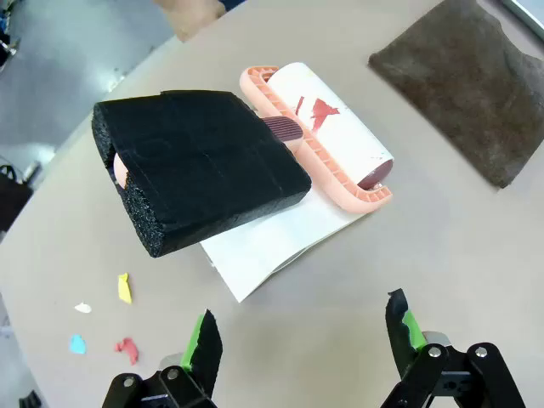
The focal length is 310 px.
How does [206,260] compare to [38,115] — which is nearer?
[206,260]

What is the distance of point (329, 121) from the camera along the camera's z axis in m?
0.195

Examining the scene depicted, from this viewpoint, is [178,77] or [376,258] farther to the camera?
[178,77]

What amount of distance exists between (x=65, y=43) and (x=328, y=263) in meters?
1.306

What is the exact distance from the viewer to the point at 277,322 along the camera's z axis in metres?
0.236

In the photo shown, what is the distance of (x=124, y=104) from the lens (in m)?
0.122

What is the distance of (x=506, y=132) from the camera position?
209mm

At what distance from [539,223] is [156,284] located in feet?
1.163

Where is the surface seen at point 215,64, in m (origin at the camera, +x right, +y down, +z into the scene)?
(-0.058, -0.148, 0.290)

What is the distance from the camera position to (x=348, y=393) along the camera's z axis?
0.214 metres

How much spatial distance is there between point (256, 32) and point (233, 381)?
336mm

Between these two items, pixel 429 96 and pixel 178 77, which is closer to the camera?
pixel 429 96

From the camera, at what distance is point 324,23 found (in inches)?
10.89

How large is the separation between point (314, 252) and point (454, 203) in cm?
12.4

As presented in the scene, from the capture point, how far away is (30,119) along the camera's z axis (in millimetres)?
1024

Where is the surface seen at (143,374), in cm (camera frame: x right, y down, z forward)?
(-12.3, 15.8, 24.8)

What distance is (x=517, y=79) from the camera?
8.38 inches
